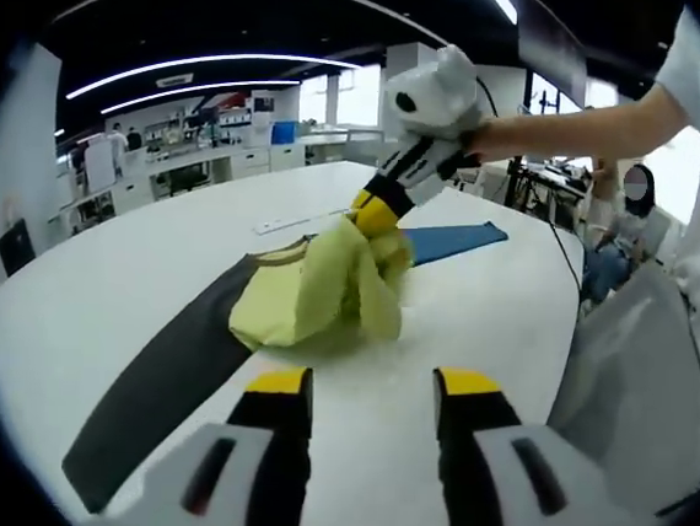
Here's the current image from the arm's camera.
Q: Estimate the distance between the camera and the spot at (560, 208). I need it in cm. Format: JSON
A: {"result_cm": 168}
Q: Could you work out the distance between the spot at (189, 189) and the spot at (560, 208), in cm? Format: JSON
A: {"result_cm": 400}
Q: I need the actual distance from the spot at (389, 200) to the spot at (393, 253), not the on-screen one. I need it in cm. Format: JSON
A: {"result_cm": 5}
